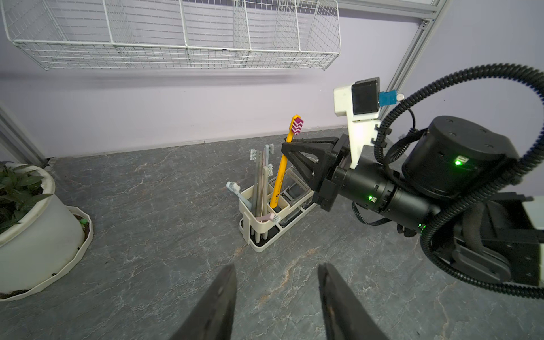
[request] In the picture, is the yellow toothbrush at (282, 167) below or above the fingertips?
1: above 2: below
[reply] 1
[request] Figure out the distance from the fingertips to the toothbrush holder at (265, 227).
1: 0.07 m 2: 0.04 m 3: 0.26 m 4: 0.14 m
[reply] 3
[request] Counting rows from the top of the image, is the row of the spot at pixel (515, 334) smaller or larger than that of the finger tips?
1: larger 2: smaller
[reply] 1
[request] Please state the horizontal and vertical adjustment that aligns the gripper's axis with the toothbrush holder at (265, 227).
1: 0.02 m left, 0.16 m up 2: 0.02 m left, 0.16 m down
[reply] 2
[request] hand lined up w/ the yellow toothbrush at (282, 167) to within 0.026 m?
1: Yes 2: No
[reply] 2
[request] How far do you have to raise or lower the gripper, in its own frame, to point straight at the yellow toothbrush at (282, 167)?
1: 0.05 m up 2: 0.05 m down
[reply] 2
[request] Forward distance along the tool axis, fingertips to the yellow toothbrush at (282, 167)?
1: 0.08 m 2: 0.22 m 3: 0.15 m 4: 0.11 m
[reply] 2
